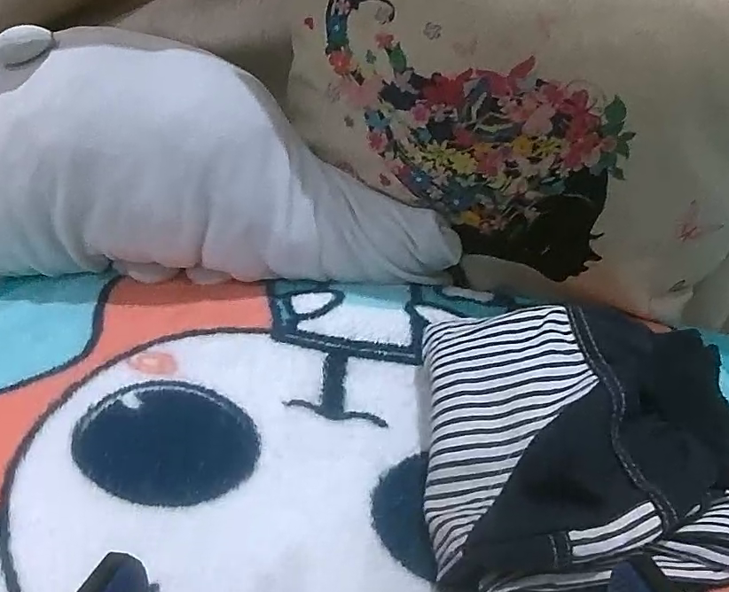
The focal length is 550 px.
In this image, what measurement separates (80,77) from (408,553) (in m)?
0.35

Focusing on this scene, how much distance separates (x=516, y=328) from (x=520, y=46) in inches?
5.96

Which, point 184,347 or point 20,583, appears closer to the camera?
point 20,583

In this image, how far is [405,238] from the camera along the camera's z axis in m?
0.38

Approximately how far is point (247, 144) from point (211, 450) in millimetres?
192

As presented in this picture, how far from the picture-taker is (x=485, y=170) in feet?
1.05

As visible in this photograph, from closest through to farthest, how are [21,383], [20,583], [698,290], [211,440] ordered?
[20,583], [211,440], [21,383], [698,290]

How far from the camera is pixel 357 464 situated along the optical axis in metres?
0.26

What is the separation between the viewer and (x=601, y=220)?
318 millimetres

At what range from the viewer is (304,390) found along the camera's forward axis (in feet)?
1.00

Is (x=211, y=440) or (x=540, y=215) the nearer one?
(x=211, y=440)

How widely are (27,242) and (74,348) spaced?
102 mm

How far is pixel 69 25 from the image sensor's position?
0.37 m

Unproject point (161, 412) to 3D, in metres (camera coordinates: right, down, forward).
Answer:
(-0.113, 0.061, 0.283)

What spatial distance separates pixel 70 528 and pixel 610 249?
35.0 centimetres

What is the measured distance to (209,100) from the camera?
32.9 centimetres

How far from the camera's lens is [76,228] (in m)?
0.35

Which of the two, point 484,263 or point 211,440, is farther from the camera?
point 484,263

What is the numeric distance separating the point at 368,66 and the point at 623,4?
0.490 feet

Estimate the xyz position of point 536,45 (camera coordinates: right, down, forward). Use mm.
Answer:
(88, -136, 258)

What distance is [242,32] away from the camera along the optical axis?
1.251 feet

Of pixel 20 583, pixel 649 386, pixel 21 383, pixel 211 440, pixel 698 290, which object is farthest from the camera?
pixel 698 290

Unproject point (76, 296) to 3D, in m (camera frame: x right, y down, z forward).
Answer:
(-0.228, -0.008, 0.392)
